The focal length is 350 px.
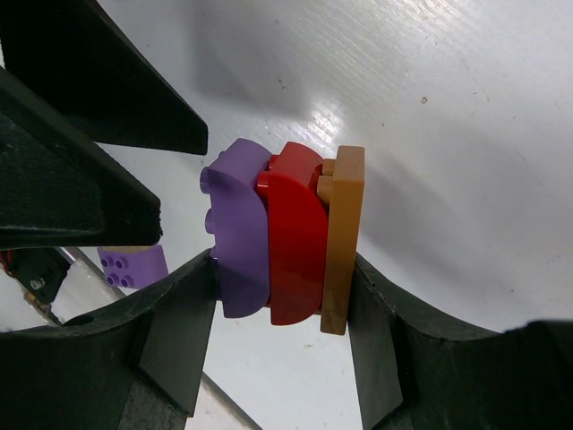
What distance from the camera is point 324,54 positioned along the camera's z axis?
181 millimetres

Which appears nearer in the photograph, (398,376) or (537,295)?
(398,376)

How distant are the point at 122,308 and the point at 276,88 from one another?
0.15 meters

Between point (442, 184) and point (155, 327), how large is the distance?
5.99 inches

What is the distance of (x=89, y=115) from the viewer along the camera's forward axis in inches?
5.61

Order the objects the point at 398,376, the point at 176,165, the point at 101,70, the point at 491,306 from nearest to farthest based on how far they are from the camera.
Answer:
the point at 398,376
the point at 101,70
the point at 491,306
the point at 176,165

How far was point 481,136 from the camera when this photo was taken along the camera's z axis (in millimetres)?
166

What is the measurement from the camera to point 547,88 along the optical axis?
0.15 meters

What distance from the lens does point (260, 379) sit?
285 millimetres

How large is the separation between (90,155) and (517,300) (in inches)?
8.05

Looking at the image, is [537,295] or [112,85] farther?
[537,295]

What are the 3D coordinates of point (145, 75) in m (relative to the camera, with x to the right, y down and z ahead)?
(-0.058, -0.054, 0.138)

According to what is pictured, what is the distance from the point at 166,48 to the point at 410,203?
17.4 cm

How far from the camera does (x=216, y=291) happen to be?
13.8cm

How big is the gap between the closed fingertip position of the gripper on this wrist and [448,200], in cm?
9.4

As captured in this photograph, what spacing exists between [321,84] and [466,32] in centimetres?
7.1

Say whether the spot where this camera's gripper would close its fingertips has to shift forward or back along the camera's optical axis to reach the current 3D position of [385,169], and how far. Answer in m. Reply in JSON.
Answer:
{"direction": "forward", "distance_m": 0.040}

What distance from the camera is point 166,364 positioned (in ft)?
0.29

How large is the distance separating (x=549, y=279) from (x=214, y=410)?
0.28 metres

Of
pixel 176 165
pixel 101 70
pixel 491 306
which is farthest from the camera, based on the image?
pixel 176 165

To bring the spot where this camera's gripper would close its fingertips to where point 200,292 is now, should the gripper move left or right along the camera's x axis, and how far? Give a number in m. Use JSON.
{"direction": "left", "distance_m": 0.026}

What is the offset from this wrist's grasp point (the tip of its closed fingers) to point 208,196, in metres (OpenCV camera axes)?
(-0.054, -0.030, 0.093)

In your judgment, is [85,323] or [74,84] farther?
[74,84]

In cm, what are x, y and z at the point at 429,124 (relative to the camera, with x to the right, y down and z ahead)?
(6.7, -4.4, 17.3)

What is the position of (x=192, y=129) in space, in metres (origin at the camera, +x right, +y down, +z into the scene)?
(-0.043, -0.035, 0.149)

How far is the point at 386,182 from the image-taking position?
0.19m

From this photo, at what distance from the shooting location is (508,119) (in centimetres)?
15.9
